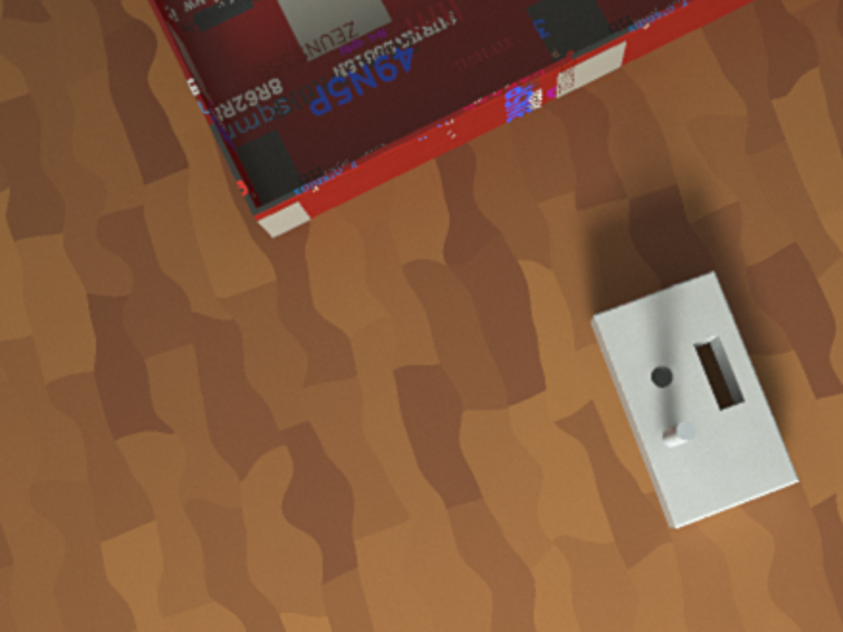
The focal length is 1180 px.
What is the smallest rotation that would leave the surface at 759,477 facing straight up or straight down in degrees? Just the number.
0
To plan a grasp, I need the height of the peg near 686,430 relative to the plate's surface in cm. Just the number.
3.0
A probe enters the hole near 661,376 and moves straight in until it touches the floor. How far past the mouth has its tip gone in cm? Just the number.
0.8
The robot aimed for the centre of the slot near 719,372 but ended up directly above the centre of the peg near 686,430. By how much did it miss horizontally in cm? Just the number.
2.2
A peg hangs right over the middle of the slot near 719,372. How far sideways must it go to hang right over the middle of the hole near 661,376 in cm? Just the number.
1.6
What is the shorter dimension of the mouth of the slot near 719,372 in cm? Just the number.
0.8
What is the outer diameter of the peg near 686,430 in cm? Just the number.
0.5
